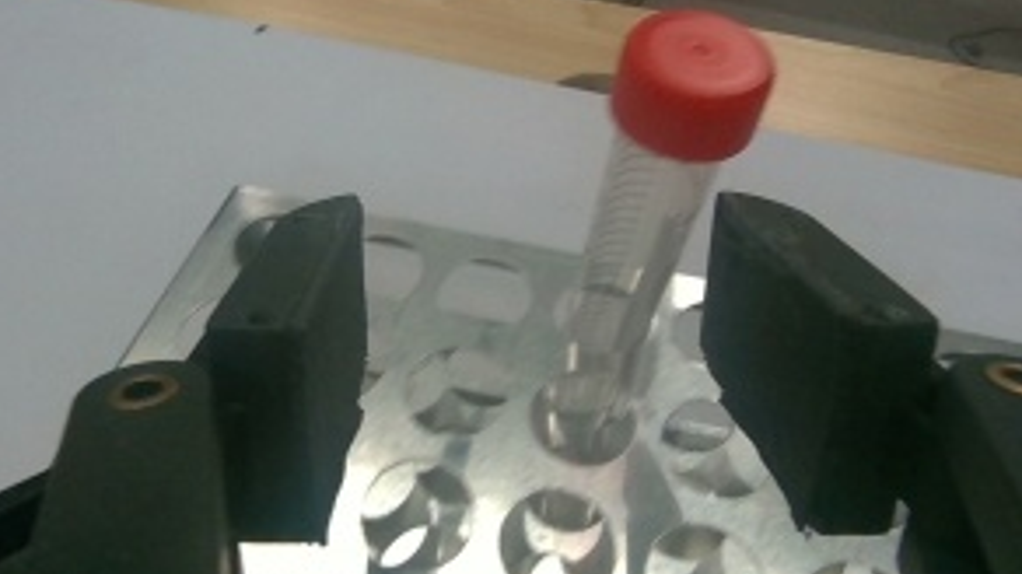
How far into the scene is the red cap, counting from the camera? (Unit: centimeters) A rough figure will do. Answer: 10
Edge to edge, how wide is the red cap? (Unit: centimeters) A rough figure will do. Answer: 2
